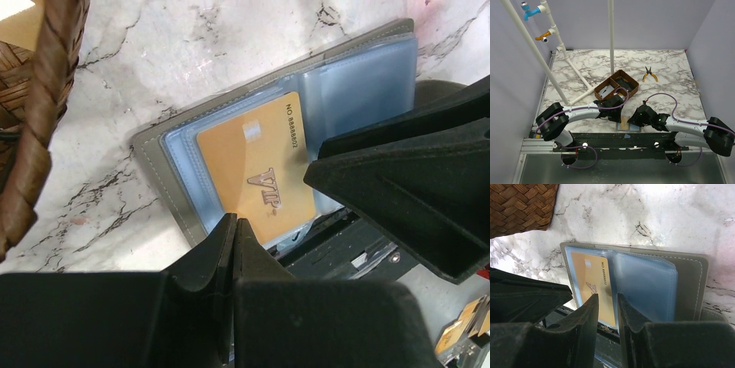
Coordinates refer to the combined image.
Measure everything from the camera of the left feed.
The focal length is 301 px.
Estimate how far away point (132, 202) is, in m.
0.15
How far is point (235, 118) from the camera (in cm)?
13.7
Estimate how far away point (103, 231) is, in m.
0.15
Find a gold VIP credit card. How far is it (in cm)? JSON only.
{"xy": [256, 172], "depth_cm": 15.7}
